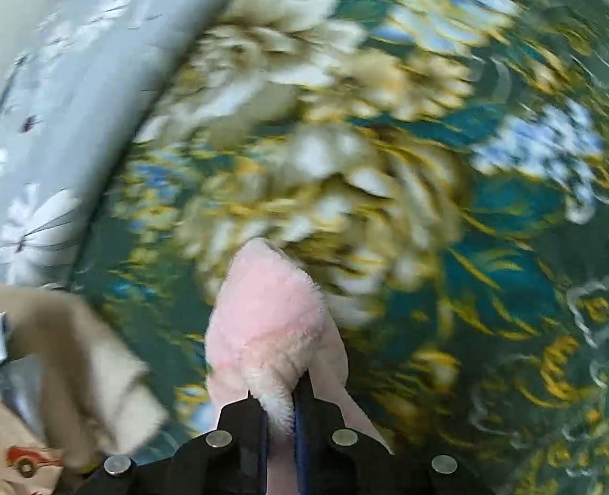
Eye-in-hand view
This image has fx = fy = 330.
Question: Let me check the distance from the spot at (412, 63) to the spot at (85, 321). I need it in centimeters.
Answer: About 39.7 cm.

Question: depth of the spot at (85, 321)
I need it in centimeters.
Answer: I'd say 26.8 cm.

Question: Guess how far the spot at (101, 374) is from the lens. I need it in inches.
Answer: It's roughly 10.2 in from the lens.

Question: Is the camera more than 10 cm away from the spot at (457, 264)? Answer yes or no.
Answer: Yes.

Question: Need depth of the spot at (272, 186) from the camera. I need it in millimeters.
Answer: I'd say 267 mm.

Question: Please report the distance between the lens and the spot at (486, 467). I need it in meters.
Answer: Around 0.176 m.

